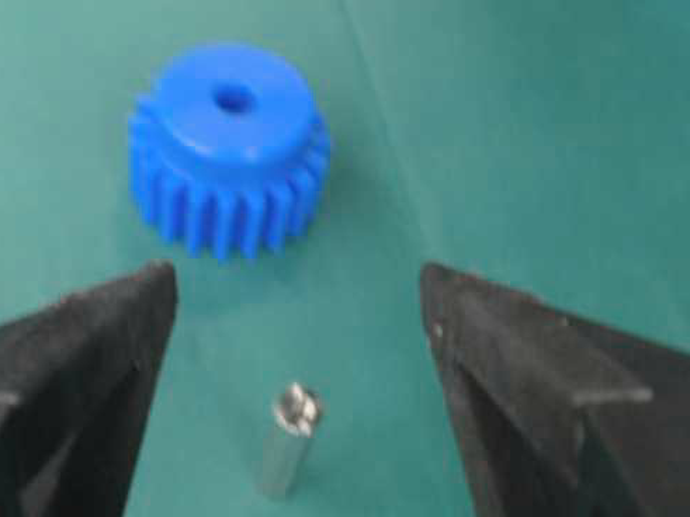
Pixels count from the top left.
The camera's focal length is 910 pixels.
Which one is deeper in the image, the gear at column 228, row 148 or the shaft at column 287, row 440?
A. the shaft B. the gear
B
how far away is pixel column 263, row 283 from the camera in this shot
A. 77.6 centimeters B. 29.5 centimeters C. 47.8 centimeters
B
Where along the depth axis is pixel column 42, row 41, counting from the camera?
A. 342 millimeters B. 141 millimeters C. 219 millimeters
A
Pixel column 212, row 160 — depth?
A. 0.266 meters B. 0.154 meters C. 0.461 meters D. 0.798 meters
A
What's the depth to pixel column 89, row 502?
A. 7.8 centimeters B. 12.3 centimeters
B
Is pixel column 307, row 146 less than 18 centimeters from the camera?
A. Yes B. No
B
